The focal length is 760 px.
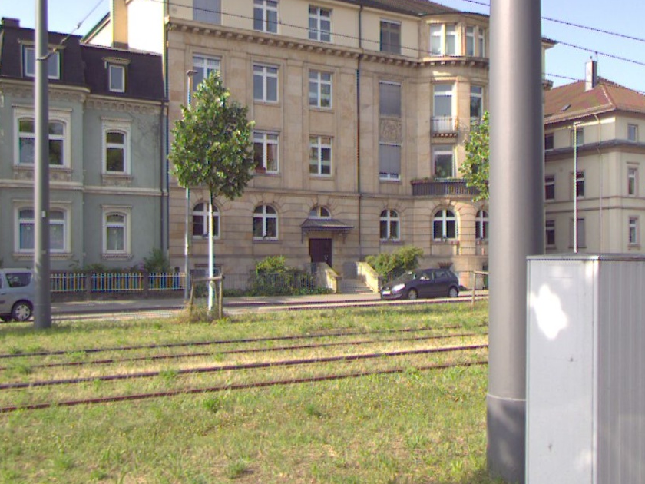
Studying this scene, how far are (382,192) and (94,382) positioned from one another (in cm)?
3809

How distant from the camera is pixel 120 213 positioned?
1479 inches

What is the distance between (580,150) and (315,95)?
85.5ft

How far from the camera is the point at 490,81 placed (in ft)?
16.0

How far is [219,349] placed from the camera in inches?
448

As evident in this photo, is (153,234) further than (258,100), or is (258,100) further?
(258,100)

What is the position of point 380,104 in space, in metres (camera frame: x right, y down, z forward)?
(3.53, -8.07, 46.61)

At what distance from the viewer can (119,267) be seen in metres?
37.2

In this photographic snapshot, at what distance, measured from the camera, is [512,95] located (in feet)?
15.7

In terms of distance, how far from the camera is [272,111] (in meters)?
42.2

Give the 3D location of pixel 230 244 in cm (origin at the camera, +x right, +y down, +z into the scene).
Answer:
(-499, 15, 4056)

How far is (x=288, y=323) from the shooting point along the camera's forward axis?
15.4 m

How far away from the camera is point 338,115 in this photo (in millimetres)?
44514

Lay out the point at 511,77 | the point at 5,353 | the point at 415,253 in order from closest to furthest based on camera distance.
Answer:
the point at 511,77 < the point at 5,353 < the point at 415,253

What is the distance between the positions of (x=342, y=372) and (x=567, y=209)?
5543cm

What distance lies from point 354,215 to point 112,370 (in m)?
36.1

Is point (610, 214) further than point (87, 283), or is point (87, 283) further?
point (610, 214)

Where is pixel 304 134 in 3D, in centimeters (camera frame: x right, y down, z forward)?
(-105, -591, 4319)

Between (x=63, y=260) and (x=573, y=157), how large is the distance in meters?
41.6

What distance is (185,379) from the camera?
8846 millimetres

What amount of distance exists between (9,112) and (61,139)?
8.29 ft

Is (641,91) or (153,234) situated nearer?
(153,234)

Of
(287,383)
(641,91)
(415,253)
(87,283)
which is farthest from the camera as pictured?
(641,91)
